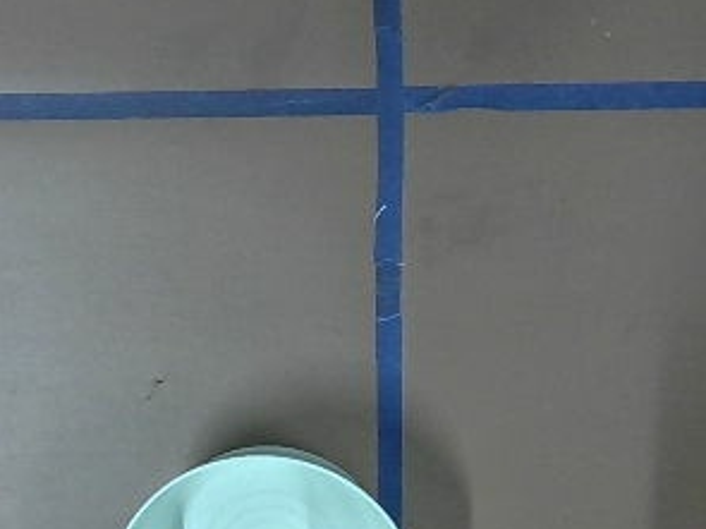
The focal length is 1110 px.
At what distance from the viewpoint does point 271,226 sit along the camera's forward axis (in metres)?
0.434

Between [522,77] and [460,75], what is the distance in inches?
0.92

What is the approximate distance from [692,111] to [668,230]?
4.5 cm

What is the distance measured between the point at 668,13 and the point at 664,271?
9.6 cm

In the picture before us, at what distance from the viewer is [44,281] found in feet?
1.435

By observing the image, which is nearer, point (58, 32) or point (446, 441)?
point (58, 32)

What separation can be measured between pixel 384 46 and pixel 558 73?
6.6 centimetres

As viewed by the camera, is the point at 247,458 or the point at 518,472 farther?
the point at 518,472

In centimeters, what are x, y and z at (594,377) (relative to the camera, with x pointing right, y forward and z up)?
(9.7, 44.5, -4.5)

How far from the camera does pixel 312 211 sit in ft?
1.421

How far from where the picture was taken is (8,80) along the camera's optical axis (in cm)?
42.4

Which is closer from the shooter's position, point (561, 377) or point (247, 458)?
point (247, 458)

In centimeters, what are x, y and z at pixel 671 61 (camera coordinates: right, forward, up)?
(11.8, 42.4, 7.5)

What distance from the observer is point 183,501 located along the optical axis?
0.444m

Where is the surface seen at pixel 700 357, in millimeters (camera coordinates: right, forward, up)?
(138, 443, -37)

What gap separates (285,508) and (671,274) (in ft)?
0.592

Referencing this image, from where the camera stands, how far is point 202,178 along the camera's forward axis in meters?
0.431

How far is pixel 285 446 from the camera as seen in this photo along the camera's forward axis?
449 mm

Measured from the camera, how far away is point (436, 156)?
16.91 inches

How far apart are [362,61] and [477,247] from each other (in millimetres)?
83

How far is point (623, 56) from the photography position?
0.423 metres
